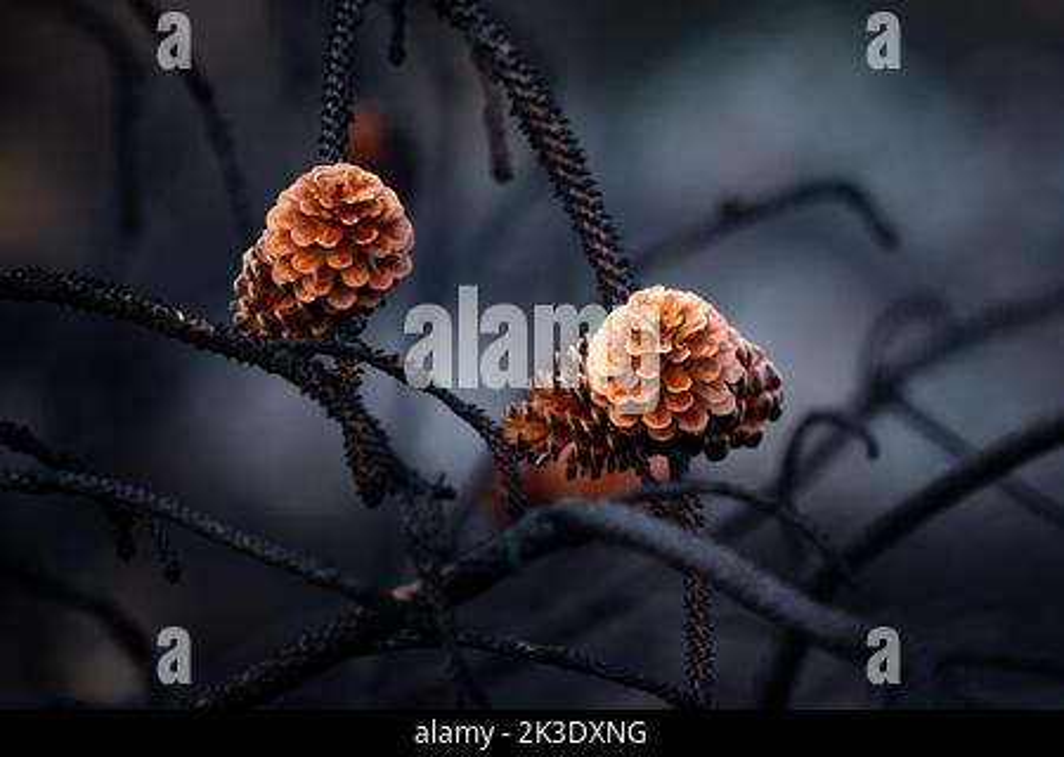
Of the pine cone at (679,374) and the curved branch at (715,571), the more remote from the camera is the pine cone.
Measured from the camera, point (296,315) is 102.5 cm away.
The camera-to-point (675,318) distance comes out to 99.2 cm.
